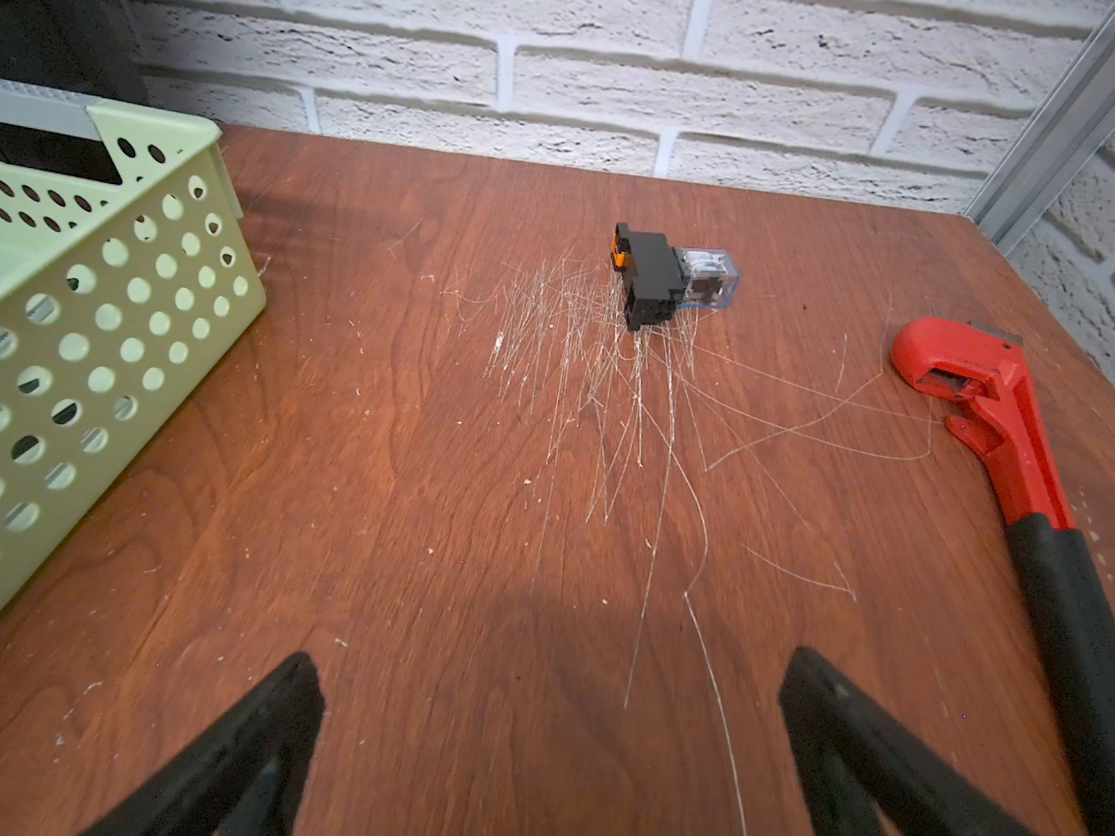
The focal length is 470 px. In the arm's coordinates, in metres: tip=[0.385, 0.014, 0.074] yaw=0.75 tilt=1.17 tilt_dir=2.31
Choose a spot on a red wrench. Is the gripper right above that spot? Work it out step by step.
Red wrench: at (1009, 449)
Where the gripper would land: (551, 734)
Gap right in the image ≈ 0.202 m
Gap up in the image ≈ 0.103 m
Image right, in the arm's axes = (cos(yaw), sin(yaw)) = (cos(0.75), sin(0.75)) = (0.732, 0.682)
Image up, in the arm's axes = (-sin(yaw), cos(yaw)) = (-0.682, 0.732)
Move = gap right × image right + gap up × image up = 0.202 × (0.732, 0.682) + 0.103 × (-0.682, 0.732) = (0.078, 0.213) m
Target = tip + move = (0.385, 0.014) + (0.078, 0.213) = (0.463, 0.227) m
Length of the move = √(0.078² + 0.213²) = 0.227 m
Lined up (within 0.02 m)? 0.227 ≥ 0.02, so no
